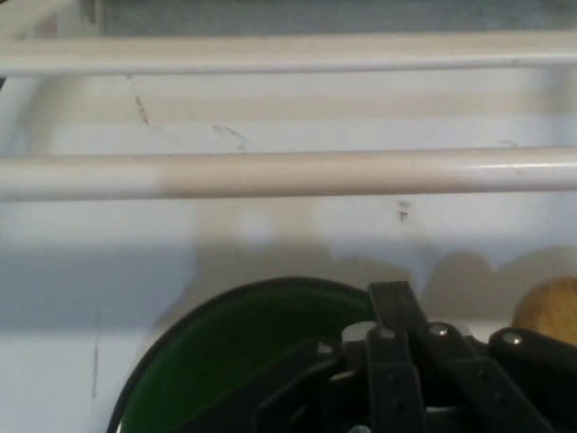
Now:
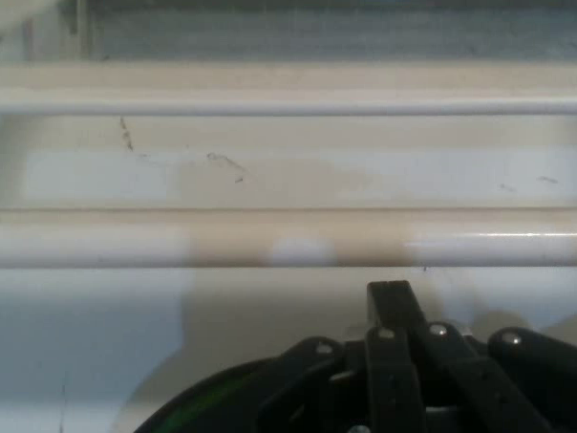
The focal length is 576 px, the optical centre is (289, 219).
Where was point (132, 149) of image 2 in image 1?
[147, 122]
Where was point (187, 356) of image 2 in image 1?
[200, 291]
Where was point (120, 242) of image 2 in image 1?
[149, 177]
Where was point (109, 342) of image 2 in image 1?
[134, 282]
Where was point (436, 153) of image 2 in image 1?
[413, 121]
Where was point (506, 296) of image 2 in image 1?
[472, 239]
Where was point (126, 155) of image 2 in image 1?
[142, 127]
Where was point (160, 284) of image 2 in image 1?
[175, 234]
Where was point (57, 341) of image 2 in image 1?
[90, 282]
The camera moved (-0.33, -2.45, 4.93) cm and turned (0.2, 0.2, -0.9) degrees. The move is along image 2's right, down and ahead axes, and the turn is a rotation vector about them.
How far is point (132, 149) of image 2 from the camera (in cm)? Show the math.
Same point in image 1: (147, 122)
Lens distortion: small
With the camera's turn undone = (147, 122) rotated by (-0.2, -0.2, 0.9) degrees = (146, 122)
Disparity in y = 122 − 149 = -27 px
Pixels from centre = 122 − 219 = -97 px
Depth = (focal length × move down − pixels from centre × move ahead) ÷ disparity = (576 × (-2.45) − (-97) × 4.93) ÷ (-27) = (-1411.2 − (-478.21)) ÷ (-27) = -932.99 ÷ (-27) = 34.6 cm
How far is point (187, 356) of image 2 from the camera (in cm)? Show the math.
Same point in image 1: (200, 291)
Lens distortion: small
With the camera's turn undone = (200, 291) rotated by (-0.2, -0.2, 0.9) degrees = (197, 292)
Disparity in y = 292 − 356 = -64 px
Pixels from centre = 292 − 219 = 73 px
Depth = (focal length × move down − pixels from centre × move ahead) ÷ disparity = (576 × (-2.45) − 73 × 4.93) ÷ (-64) = (-1411.2 − 359.89) ÷ (-64) = -1771.09 ÷ (-64) = 27.7 cm
